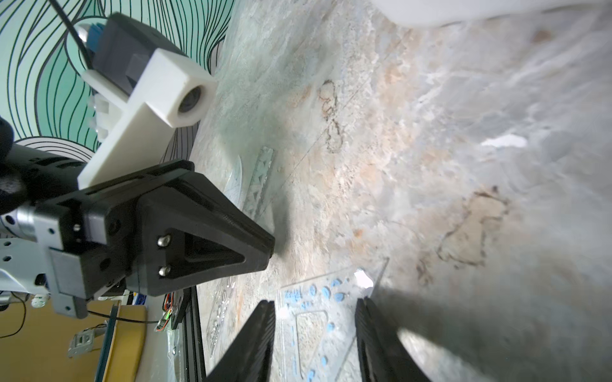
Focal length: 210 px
Depth comparison of point (155,176) and point (481,82): the farther is point (155,176).
Measured from the camera, the farther of point (499,196) and point (344,13) is point (344,13).
Seen from the camera, point (527,297) lies at a depth of 6.0 cm.
Between point (344,13) and point (481,82), the distance is 11.5 cm.
The distance of point (155,176) from point (527,297) is about 18.5 cm.
The distance from the camera to point (124,269) comes out to 12.4 cm.
Looking through the camera, point (391,42) is about 11.3 cm away.
